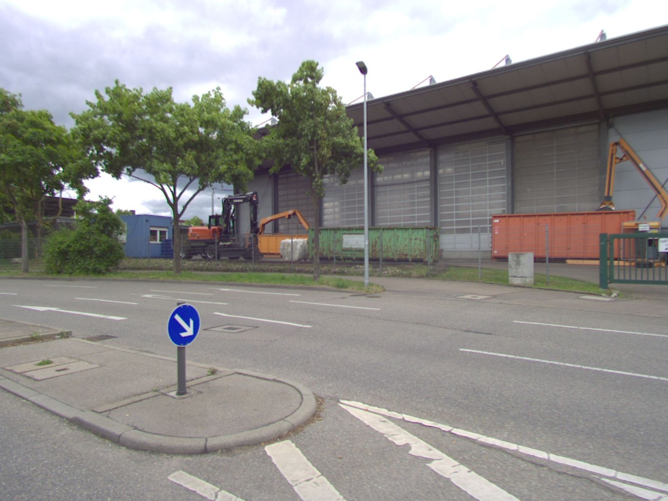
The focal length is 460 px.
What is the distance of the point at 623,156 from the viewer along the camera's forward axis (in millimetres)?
23952

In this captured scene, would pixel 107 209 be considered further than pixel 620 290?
Yes

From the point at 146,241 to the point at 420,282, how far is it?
1763cm

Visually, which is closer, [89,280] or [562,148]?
[89,280]

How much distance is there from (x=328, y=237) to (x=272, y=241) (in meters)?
13.1

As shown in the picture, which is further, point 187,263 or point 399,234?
point 187,263

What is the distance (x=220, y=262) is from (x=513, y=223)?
17.0 metres

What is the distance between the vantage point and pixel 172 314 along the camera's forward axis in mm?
10718

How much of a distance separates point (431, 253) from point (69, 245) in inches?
740

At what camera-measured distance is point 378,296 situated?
15381 mm

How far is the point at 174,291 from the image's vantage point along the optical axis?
16.9 metres

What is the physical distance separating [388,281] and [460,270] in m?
3.59

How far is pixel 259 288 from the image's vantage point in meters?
18.6

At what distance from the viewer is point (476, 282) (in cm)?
1804

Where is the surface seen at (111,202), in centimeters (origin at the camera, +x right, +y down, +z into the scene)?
(-1264, -264, 2510)

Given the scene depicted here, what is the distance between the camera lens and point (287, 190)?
39942 mm

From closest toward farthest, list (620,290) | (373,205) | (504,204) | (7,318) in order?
(7,318) → (620,290) → (504,204) → (373,205)

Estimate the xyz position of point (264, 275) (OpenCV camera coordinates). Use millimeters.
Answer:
(-3159, 1116, 20477)

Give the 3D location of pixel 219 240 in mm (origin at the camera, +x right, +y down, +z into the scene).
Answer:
(-7516, -628, 29326)

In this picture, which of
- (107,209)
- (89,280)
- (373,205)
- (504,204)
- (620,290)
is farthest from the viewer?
(373,205)

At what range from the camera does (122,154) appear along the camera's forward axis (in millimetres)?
20606

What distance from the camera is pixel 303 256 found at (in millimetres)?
25758

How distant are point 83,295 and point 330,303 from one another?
8.45 meters
